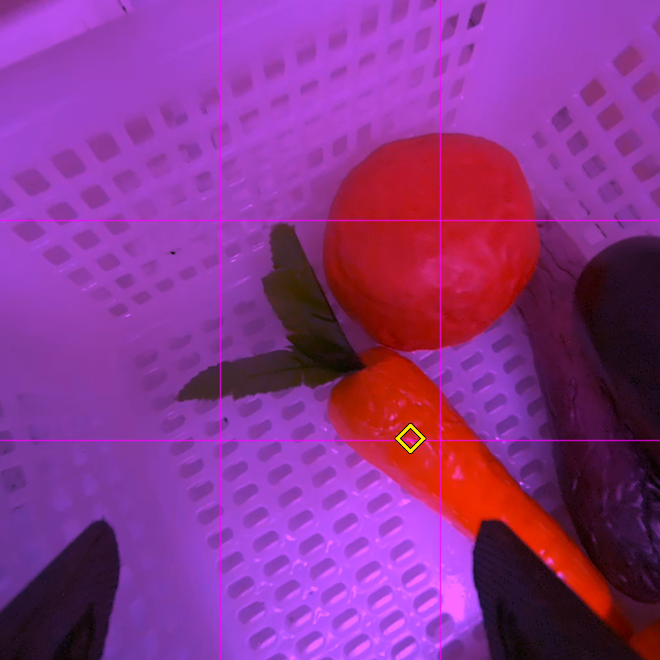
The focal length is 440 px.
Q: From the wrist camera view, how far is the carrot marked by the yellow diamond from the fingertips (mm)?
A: 72 mm.
